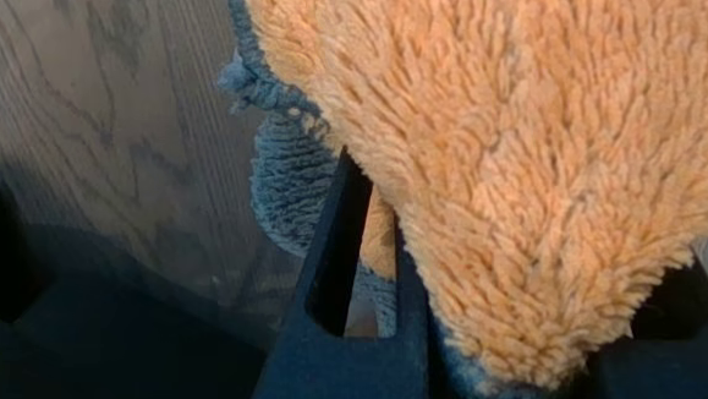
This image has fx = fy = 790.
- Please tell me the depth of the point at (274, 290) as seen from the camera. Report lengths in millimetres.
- about 584 mm
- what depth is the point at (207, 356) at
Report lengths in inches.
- about 19.6 in
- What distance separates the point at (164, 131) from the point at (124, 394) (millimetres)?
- about 177 mm
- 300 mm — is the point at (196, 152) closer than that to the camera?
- nope
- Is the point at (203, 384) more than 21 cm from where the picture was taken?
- yep
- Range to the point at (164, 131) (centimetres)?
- about 52.1 cm
